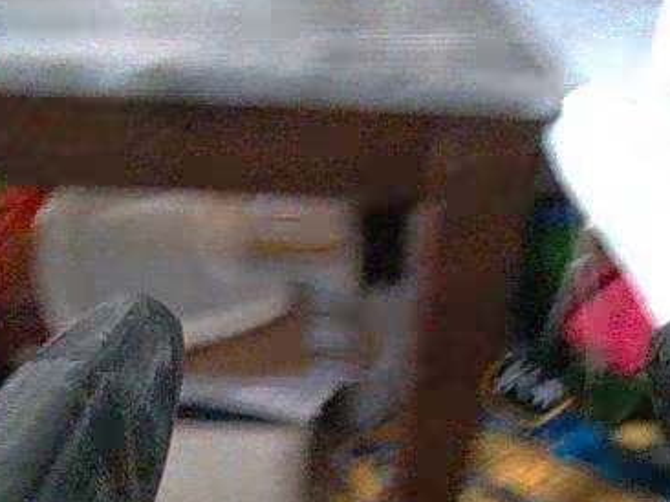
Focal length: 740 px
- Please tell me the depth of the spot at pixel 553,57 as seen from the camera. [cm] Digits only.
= 46.5
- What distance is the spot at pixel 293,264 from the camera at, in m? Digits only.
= 0.989
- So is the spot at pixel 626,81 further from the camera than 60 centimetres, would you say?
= No
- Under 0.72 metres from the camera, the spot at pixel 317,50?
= Yes
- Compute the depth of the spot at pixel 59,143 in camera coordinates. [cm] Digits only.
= 46.0
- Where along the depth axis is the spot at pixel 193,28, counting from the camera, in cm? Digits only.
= 47.8
